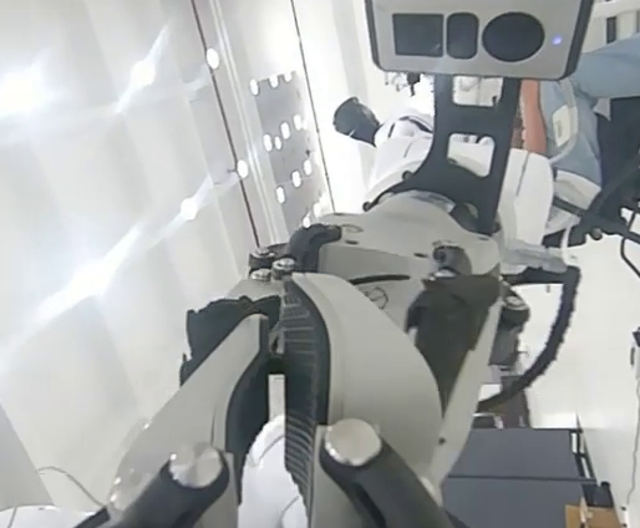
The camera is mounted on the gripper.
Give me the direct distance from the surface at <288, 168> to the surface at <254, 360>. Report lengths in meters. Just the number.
7.594
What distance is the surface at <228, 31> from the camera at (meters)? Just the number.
7.370
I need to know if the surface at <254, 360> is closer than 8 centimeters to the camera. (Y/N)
N.
